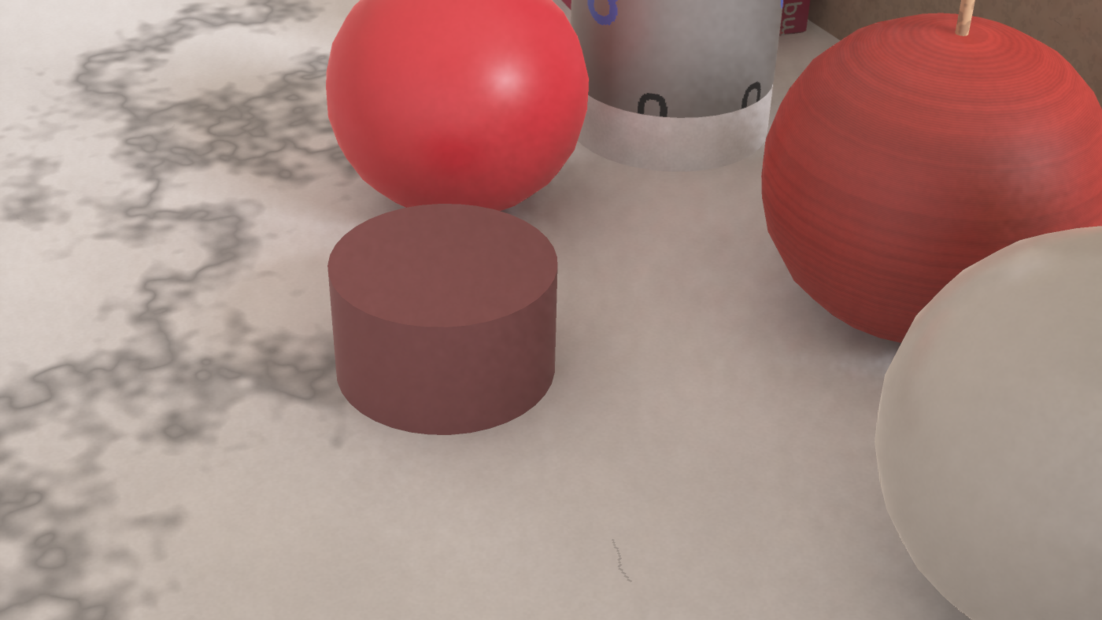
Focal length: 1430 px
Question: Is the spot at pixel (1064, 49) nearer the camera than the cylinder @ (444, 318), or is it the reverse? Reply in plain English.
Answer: The nearer one is the cylinder @ (444, 318).

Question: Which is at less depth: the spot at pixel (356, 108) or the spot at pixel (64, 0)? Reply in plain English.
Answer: That would be the spot at pixel (356, 108).

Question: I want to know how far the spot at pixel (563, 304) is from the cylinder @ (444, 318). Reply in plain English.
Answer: I'd say 0.054m.

